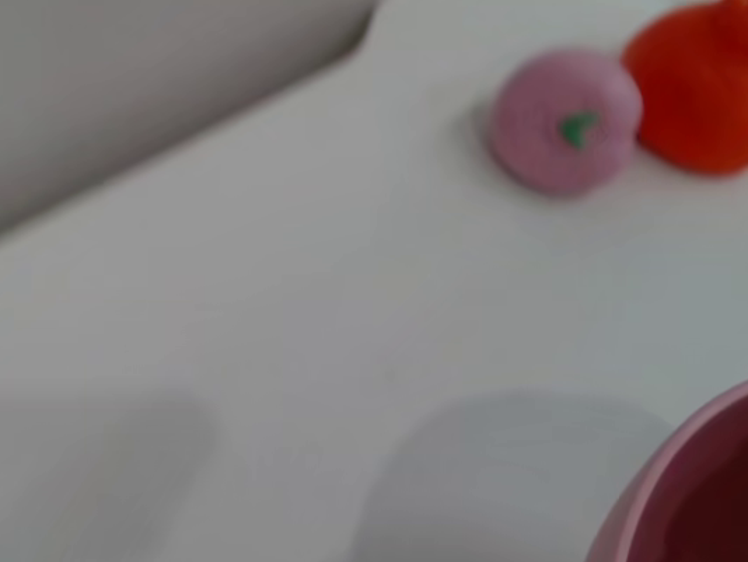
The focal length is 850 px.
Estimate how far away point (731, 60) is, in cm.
38.1
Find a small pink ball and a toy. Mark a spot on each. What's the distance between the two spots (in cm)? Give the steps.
Small pink ball: at (566, 112), depth ≈ 36.1 cm
Toy: at (713, 66), depth ≈ 38.3 cm
Offset in the image plane ≈ 7.4 cm
Depth offset = 38.3 - 36.1 = 2.2 cm
Straight-line distance = sqrt(offset in the image plane^2 + depth offset^2) = sqrt(7.4^2 + 2.2^2) = 7.7 cm
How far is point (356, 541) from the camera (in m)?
0.28
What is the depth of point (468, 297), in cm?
33.8
